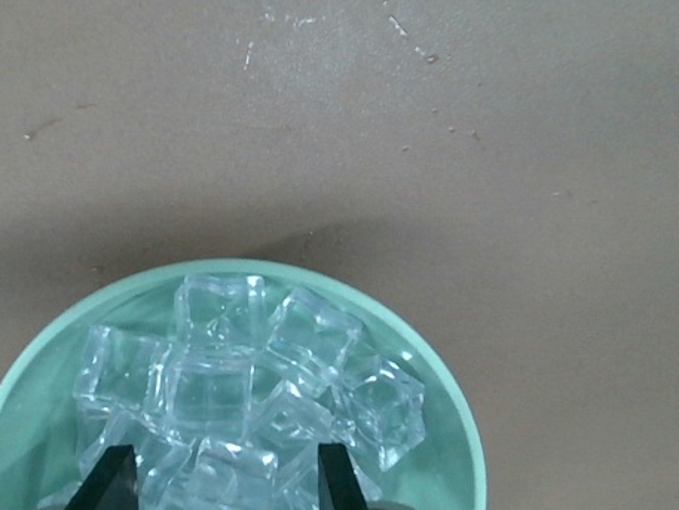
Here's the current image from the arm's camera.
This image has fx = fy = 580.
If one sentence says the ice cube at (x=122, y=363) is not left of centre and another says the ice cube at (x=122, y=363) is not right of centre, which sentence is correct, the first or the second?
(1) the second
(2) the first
1
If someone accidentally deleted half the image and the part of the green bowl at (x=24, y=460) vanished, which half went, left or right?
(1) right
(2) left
2
